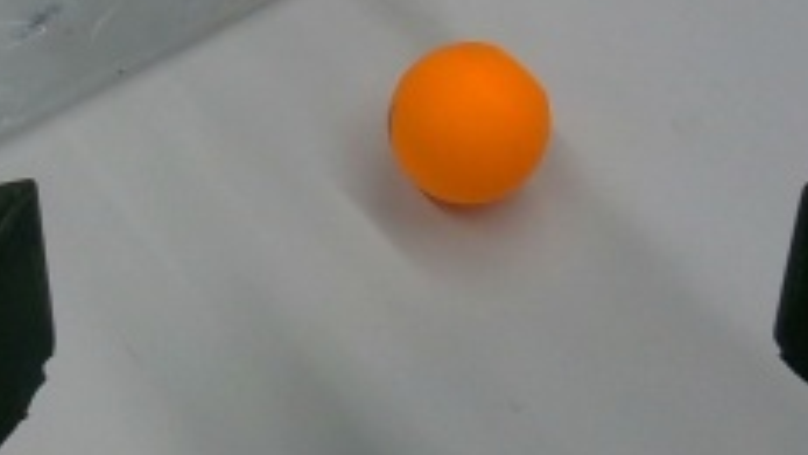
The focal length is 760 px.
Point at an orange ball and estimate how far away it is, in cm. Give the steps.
Position in the image: (470, 106)
Edge pixels: (411, 67), (523, 178)
Apparent size = √((523 - 411)² + (178 - 67)²) = 158 px
True size ≈ 3.8 cm
Distance from the camera = focal length × true size / apparent size = 760 × 3.8 / 158 = 18.3 cm
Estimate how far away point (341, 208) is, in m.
0.200
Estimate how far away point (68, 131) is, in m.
0.211
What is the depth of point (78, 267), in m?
0.190
